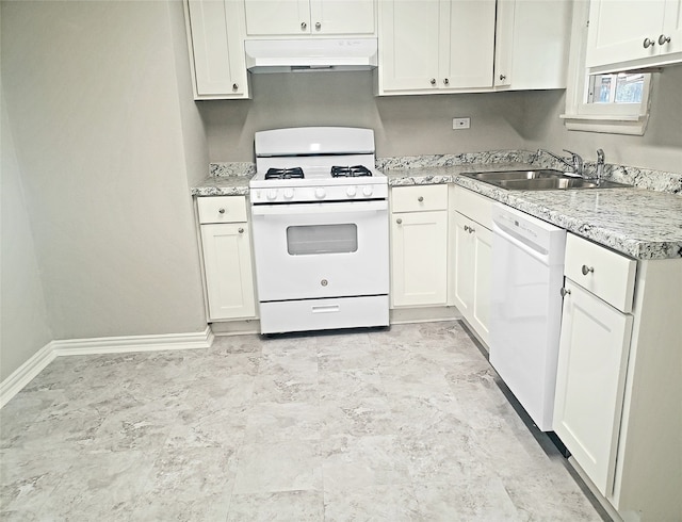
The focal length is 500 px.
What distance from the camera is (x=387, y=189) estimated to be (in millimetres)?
2934

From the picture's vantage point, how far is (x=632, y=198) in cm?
201

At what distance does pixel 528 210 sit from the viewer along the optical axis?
1.96m

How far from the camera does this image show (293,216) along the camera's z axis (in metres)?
2.89

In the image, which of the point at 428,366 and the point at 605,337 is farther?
the point at 428,366

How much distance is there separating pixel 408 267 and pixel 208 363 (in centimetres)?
131

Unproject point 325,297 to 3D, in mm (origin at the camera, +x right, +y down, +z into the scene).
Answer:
(-93, 221, 3033)

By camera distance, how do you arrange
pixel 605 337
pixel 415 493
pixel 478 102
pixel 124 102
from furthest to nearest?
pixel 478 102, pixel 124 102, pixel 415 493, pixel 605 337

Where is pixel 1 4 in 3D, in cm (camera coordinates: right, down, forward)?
(-168, -127, 249)

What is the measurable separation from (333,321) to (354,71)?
165 centimetres

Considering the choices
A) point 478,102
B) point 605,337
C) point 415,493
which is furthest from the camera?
point 478,102

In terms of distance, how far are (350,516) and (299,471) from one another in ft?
0.97

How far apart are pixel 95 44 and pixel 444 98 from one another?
2137mm

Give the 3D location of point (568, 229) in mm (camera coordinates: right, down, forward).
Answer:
(761, -105, 1685)

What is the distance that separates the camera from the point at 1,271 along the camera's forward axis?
2539 millimetres

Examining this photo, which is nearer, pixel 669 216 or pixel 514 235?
pixel 669 216

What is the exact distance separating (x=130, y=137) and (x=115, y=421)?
1.45 meters

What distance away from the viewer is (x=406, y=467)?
75.0 inches

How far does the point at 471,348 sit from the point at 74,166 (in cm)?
240

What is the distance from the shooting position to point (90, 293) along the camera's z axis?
2908 mm

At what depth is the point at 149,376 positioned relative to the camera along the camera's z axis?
8.79 ft

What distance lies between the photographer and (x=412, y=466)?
1.91 meters

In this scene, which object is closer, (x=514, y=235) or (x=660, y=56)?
(x=660, y=56)
